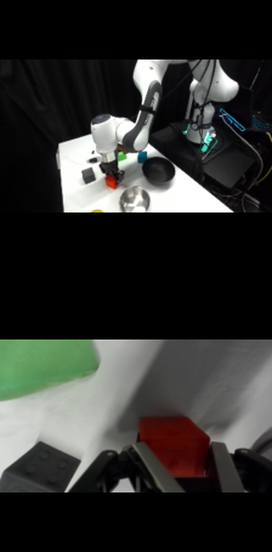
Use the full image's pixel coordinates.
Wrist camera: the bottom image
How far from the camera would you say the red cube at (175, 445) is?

117 millimetres

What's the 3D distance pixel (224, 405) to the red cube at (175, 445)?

89 millimetres

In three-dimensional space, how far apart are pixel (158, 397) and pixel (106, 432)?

73 millimetres

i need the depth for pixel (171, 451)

119 millimetres

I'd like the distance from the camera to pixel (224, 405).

164 millimetres

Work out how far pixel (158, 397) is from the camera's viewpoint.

161 millimetres

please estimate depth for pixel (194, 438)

116 millimetres

